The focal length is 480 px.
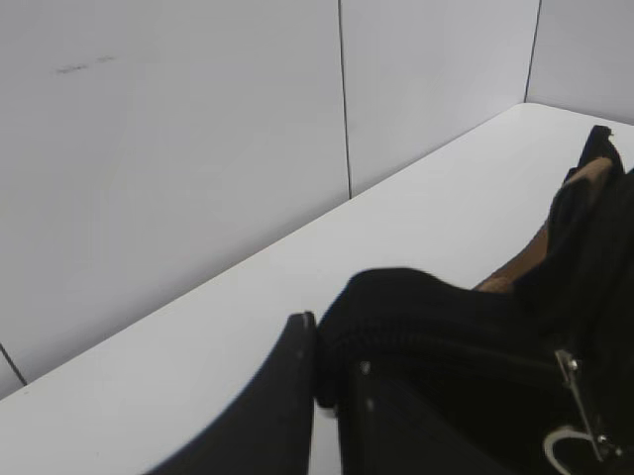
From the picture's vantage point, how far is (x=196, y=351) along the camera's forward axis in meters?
0.423

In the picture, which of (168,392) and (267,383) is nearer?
(267,383)

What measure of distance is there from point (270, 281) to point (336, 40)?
0.891 feet

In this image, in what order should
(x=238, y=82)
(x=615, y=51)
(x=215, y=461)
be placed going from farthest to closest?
(x=615, y=51) > (x=238, y=82) > (x=215, y=461)

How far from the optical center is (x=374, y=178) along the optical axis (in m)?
0.669

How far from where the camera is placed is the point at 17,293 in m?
0.414

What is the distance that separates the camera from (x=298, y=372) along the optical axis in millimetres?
89

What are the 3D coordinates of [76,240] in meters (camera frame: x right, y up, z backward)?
(-0.214, -0.015, -0.430)

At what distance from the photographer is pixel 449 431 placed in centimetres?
7.2

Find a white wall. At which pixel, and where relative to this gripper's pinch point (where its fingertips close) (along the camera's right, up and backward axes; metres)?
[198,148], offset (-0.120, 0.105, -0.353)

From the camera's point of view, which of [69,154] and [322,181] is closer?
[69,154]

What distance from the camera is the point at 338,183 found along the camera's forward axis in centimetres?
62.6

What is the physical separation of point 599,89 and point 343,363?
83.5 cm

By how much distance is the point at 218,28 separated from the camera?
0.438 meters

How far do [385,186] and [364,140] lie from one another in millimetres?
68

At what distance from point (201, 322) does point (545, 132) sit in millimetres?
579

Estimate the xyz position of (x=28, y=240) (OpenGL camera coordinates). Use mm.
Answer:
(-239, -14, -402)

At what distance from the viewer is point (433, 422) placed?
0.074 m
